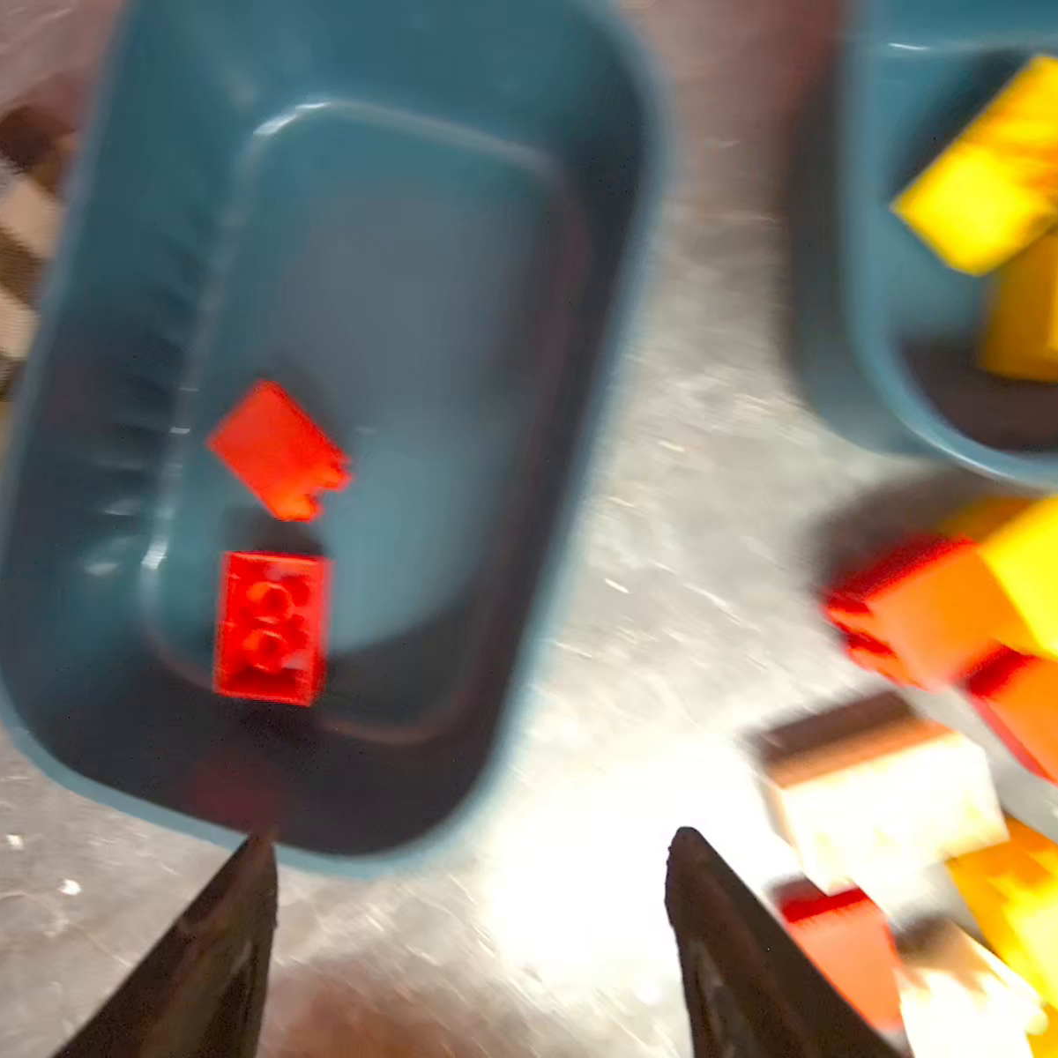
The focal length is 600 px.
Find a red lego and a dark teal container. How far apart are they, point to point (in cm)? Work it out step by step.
Red lego: at (270, 443), depth ≈ 21.6 cm
Dark teal container: at (369, 182), depth ≈ 22.5 cm
Gap in the image plane ≈ 10.0 cm
Depth gap = 22.5 − 21.6 = 0.9 cm
Straight-line distance = √(gap in the image plane² + depth gap²) = √(10.0² + 0.9²) = 10.0 cm
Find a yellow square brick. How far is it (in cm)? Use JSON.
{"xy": [1052, 916], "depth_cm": 19.4}
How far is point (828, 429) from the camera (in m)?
0.22
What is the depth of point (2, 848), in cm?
24.5
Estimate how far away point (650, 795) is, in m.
0.23
